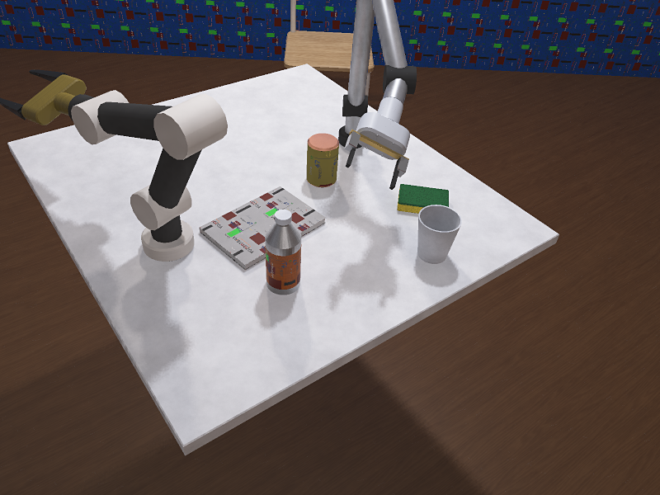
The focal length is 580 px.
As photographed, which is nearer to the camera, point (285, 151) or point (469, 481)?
point (285, 151)

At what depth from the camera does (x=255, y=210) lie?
129.8 cm

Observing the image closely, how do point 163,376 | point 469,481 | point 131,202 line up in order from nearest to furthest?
point 163,376 → point 131,202 → point 469,481

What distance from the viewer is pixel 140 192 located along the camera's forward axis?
1.100 metres

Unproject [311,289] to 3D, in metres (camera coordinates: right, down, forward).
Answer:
(-0.037, 0.082, 1.149)

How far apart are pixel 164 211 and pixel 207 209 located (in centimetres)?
21.1

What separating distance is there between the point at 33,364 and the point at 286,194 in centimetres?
124.8

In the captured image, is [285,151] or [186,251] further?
[285,151]

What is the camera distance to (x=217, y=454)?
179.8 centimetres

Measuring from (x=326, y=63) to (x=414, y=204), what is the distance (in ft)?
5.635

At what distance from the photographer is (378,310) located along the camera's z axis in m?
1.116

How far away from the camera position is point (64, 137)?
4.935 feet

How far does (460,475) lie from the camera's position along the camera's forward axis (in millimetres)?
1787

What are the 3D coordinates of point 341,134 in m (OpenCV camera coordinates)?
(0.029, -0.294, 1.522)

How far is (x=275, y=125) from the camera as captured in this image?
160.0 cm

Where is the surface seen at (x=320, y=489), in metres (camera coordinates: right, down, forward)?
(-0.028, 0.719, 1.732)

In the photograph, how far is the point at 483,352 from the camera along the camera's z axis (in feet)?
7.038

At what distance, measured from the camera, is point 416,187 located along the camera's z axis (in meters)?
1.375

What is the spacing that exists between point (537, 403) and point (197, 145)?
1.572m

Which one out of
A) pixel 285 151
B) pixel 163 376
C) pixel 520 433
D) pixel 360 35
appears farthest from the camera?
pixel 520 433

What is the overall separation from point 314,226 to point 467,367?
1.078 metres

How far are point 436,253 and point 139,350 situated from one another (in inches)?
23.65

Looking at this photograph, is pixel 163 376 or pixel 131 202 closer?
pixel 163 376
